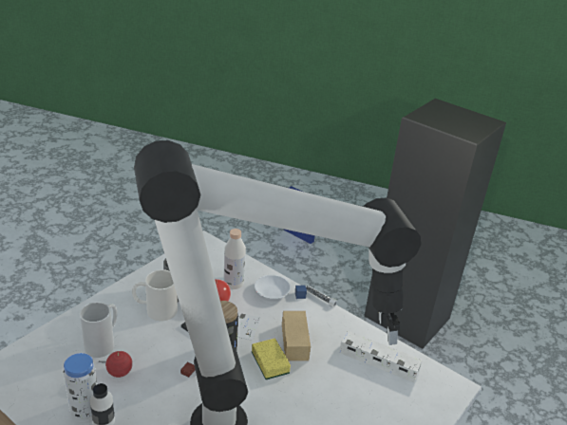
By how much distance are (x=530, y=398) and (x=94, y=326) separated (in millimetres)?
1859

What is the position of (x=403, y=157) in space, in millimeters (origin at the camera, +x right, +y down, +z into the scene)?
(449, -209, 2444)

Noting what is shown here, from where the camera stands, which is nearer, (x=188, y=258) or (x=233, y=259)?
(x=188, y=258)

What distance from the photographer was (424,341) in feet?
9.026

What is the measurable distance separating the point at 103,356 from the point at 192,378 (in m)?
0.223

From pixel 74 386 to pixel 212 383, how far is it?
1.018 feet

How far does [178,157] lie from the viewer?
1.001m

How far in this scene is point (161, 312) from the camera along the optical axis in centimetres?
164.4

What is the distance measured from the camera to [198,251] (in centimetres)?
107.8

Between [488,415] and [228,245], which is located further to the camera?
[488,415]

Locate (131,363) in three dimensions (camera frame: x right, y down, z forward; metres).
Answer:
(-0.348, 0.347, 1.488)

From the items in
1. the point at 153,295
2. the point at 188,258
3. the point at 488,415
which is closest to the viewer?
the point at 188,258

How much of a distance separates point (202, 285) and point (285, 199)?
20.6 cm

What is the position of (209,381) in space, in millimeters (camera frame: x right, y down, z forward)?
(-142, 324, 1244)

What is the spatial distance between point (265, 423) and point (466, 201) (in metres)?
1.321

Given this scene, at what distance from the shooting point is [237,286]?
5.848 ft

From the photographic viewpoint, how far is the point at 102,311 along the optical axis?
5.079 feet

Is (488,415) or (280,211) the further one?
(488,415)

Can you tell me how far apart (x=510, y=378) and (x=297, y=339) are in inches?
57.87

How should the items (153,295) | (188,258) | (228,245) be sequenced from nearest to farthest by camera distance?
1. (188,258)
2. (153,295)
3. (228,245)

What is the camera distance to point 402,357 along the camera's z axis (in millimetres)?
1564

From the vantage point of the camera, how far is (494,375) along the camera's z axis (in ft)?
8.814

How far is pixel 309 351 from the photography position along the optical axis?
5.129ft
